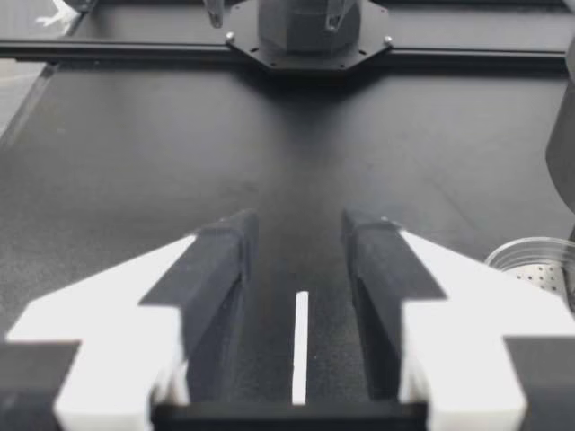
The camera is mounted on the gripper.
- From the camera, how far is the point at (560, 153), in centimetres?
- 26.6cm
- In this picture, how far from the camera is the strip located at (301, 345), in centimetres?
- 42.9cm
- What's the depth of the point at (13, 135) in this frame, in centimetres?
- 60.6cm
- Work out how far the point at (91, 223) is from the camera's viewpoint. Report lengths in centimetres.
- 51.3cm
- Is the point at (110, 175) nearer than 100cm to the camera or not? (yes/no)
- Yes
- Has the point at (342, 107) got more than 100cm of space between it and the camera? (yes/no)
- No
